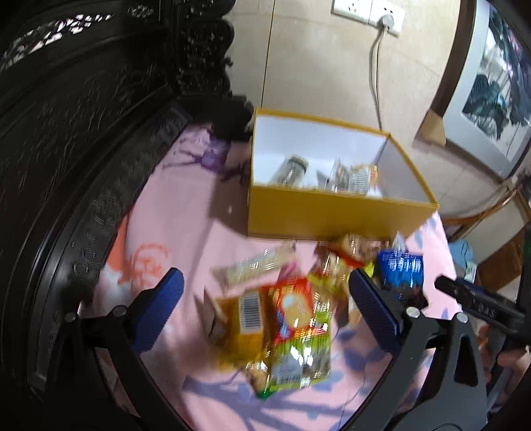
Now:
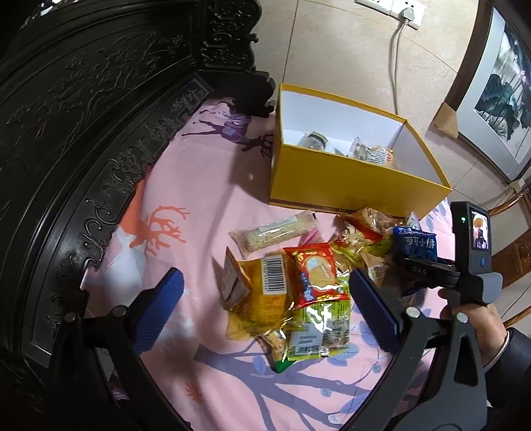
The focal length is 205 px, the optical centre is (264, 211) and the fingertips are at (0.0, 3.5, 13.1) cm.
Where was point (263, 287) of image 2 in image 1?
[241, 325]
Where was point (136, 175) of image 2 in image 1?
[117, 216]
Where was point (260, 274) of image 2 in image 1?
[237, 312]
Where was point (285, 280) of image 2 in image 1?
[261, 319]
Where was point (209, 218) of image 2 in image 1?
[189, 256]
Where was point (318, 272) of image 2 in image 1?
[294, 309]
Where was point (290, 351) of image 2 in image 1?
[272, 382]
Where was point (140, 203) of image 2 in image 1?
[124, 242]
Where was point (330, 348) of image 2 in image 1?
[311, 378]
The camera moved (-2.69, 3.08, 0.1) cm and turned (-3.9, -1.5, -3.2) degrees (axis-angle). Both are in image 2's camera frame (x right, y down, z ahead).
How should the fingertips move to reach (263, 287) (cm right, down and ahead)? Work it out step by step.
In image 1: (241, 325)
Lens distortion: too large to triangulate
Estimated depth ≈ 20.8 cm
Right of the camera ≈ -0.1 cm
Down from the camera ≈ 8.2 cm
Offset = (right, down, depth) - fingertips = (-0.1, 8.2, 20.8) - (0.0, 3.5, 13.1) = (-0.1, 4.7, 7.7) cm
Between the fingers? no
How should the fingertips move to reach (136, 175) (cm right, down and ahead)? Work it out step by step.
In image 1: (117, 216)
Lens distortion: too large to triangulate
Estimated depth ≈ 24.8 cm
Right of the camera ≈ -18.3 cm
Down from the camera ≈ -5.1 cm
Offset = (right, down, depth) - fingertips = (-18.3, -5.1, 24.8) - (0.0, 3.5, 13.1) = (-18.3, -8.6, 11.7) cm
Between the fingers? no
